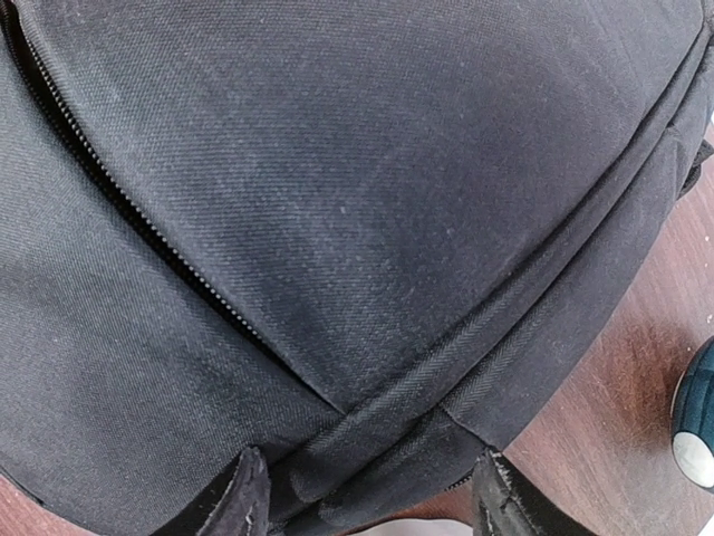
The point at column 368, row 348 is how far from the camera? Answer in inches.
4 inches.

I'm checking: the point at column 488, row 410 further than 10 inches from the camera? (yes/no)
No.

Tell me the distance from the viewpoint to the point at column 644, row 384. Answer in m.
0.18 metres.

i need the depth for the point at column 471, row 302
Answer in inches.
4 inches.

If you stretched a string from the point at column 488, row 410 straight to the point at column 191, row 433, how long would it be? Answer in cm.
9 centimetres.

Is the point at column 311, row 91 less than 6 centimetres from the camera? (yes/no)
No.

